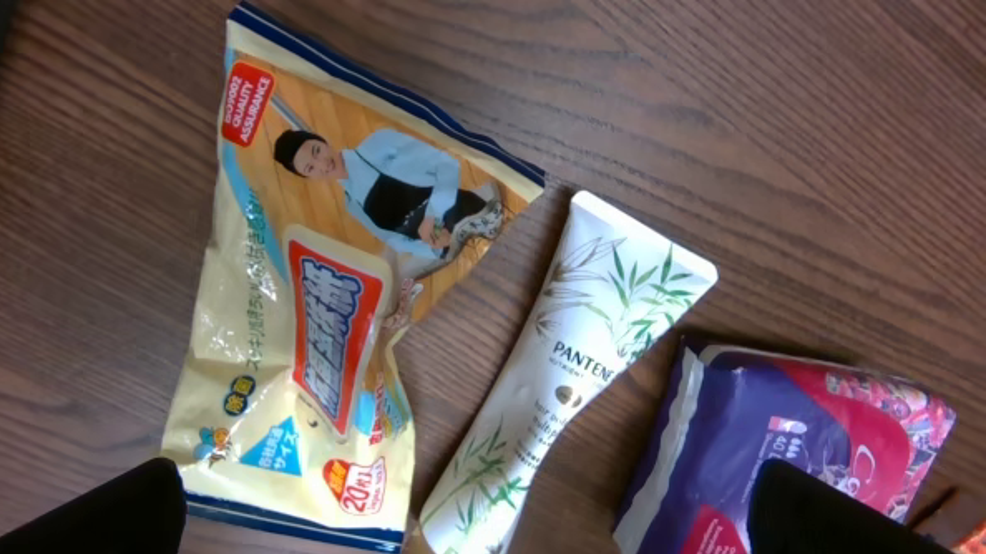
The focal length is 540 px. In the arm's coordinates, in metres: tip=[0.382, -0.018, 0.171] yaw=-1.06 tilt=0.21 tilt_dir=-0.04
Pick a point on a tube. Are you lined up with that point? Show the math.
Tube: at (626, 282)
Where the gripper would land: (418, 292)
Error right in the image ~ 0.093 m
Error up in the image ~ 0.002 m
Image right, in the arm's axes = (cos(yaw), sin(yaw)) = (cos(-1.06), sin(-1.06)) = (0.489, -0.872)
Image up, in the arm's axes = (-sin(yaw), cos(yaw)) = (0.872, 0.489)
Move = error right * image right + error up * image up = 0.093 * (0.489, -0.872) + 0.002 * (0.872, 0.489) = (0.047, -0.080) m
Target = tip + move = (0.382, -0.018) + (0.047, -0.080) = (0.429, -0.098) m
Length of the move = sqrt(0.047**2 + (-0.080)**2) = 0.093 m
Lined up (within 0.02 m)? 0.093 >= 0.02, so no
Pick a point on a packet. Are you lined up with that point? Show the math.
Packet: at (372, 196)
Where the gripper would land: (418, 292)
Error right in the image ~ -0.017 m
Error up in the image ~ 0.041 m
Image right, in the arm's axes = (cos(yaw), sin(yaw)) = (cos(-1.06), sin(-1.06)) = (0.489, -0.872)
Image up, in the arm's axes = (-sin(yaw), cos(yaw)) = (0.872, 0.489)
Move = error right * image right + error up * image up = -0.017 * (0.489, -0.872) + 0.041 * (0.872, 0.489) = (0.027, 0.035) m
Target = tip + move = (0.382, -0.018) + (0.027, 0.035) = (0.409, 0.017) m
Length of the move = sqrt(0.027**2 + 0.035**2) = 0.044 m
Lined up (within 0.02 m)? 0.044 >= 0.02, so no
